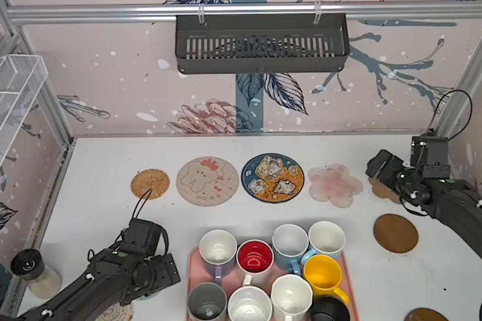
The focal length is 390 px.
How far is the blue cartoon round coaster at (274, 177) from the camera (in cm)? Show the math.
Real size: about 18.2 cm
Opposite edges: (242, 177), (305, 177)
Size in pixels = 305 - 242 = 63 px
Depth = focal length * real size / size in pixels = 390 * 18.2 / 63 = 112.7 cm
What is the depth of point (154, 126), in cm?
125.8
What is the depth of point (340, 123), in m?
1.259
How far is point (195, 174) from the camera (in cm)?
113.8
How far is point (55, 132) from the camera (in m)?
1.223
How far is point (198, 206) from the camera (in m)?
1.071
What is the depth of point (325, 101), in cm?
120.2
